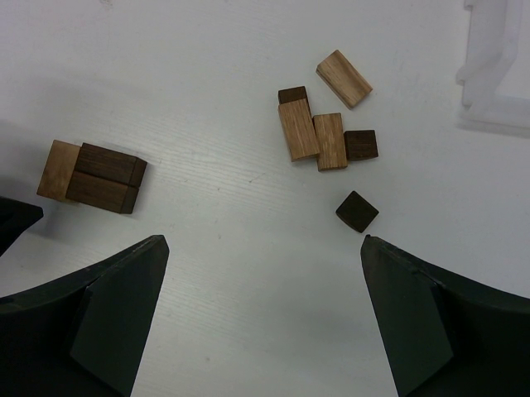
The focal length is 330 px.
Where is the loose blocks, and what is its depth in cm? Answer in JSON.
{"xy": [319, 136], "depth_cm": 34.6}
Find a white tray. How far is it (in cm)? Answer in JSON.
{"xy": [497, 74], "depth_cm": 30.5}
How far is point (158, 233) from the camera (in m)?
0.353
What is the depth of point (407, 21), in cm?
36.9
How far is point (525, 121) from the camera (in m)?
0.325
